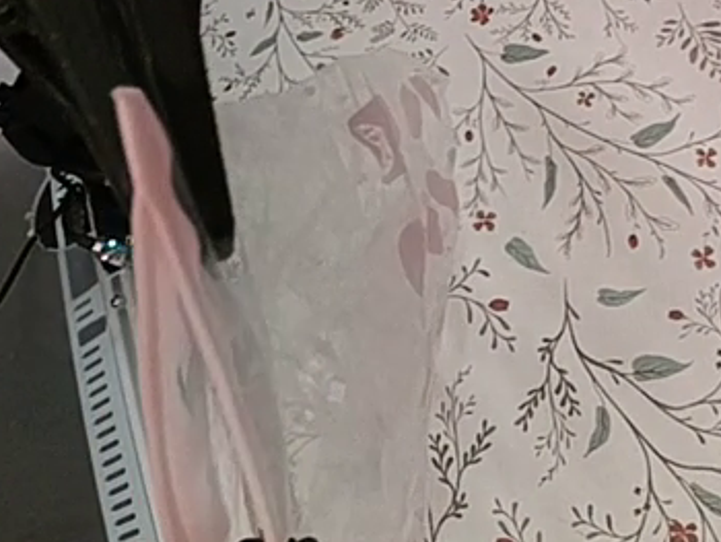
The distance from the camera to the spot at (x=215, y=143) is 3.4in.
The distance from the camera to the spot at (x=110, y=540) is 16.9in.
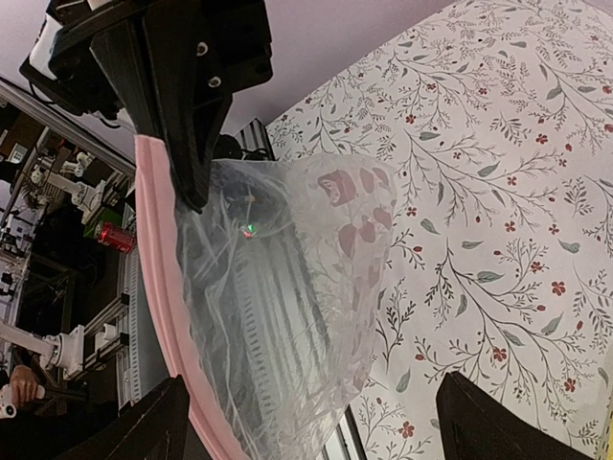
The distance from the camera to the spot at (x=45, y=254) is 106.0in.
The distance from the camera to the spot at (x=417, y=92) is 19.5in.
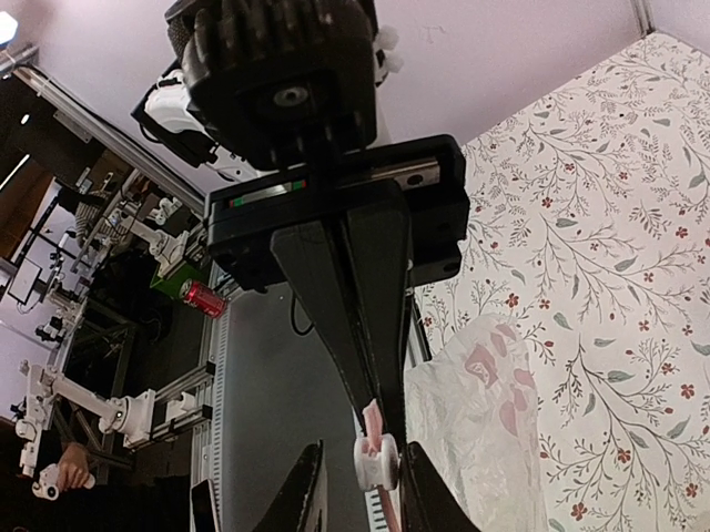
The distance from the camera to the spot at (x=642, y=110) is 18.1in.
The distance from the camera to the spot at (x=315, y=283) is 4.6in.
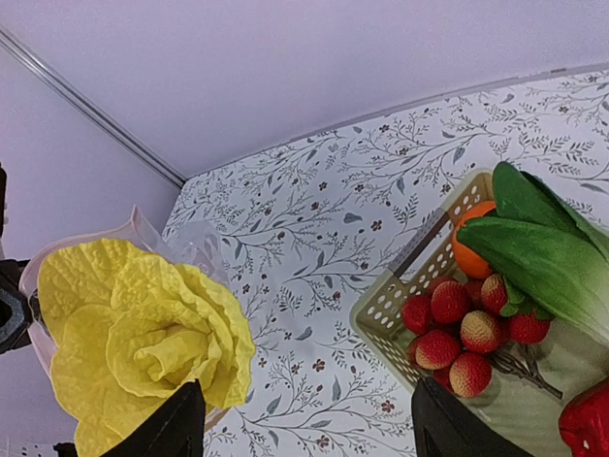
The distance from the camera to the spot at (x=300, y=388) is 15.0in.
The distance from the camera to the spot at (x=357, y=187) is 19.9in.
